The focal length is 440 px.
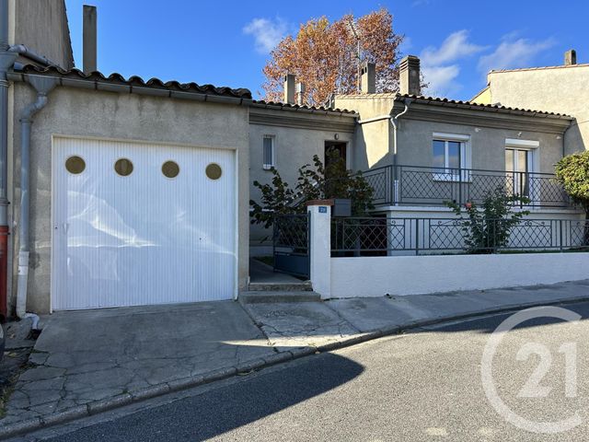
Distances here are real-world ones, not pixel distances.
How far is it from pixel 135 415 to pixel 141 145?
4406mm

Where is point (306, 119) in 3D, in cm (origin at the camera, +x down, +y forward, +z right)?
(-289, 1245, 35)

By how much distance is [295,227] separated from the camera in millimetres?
8312

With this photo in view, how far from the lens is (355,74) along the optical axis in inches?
935

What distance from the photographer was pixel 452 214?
11.1 metres

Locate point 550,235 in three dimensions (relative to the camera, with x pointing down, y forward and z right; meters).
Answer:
(0.36, 11.19, 6.54)

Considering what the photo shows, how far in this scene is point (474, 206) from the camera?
10.3 metres

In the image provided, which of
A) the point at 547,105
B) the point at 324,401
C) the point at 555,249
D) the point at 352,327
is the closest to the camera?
the point at 324,401

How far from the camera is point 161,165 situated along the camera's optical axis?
7.05 metres

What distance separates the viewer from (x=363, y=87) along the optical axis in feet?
49.4

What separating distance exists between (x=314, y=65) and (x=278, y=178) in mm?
16959

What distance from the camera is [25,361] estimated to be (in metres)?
4.84

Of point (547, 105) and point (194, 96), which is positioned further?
point (547, 105)

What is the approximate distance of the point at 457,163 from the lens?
12664 millimetres

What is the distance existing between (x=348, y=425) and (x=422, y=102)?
9878mm

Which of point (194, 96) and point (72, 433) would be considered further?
point (194, 96)

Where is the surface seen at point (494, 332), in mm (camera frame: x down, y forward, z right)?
(1519, 5957, 2719)

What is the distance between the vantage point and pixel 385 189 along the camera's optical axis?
11.4m

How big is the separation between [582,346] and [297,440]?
3.93 meters

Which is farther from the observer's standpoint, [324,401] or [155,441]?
[324,401]

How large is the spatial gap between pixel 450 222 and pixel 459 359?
251 inches

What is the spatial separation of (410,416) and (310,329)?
271 centimetres

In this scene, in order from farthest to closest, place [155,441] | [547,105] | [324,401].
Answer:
[547,105] > [324,401] > [155,441]
